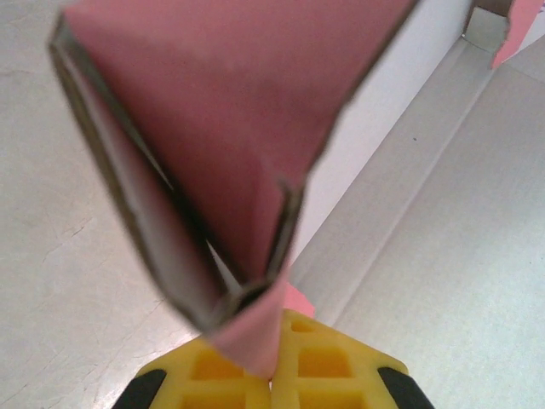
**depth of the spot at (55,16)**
213 millimetres.

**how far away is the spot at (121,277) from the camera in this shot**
241 millimetres.

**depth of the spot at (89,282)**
230 millimetres.

